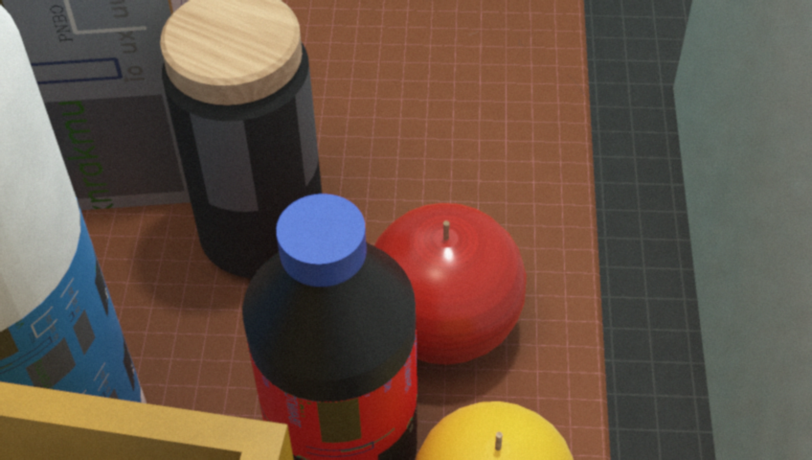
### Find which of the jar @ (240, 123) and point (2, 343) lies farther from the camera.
jar @ (240, 123)

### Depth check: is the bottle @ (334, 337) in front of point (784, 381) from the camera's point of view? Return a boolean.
true

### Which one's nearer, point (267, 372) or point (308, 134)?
point (267, 372)

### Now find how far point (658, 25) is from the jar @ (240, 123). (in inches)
46.9

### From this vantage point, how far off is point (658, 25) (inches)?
63.7

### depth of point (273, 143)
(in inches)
20.8

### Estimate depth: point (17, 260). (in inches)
15.3

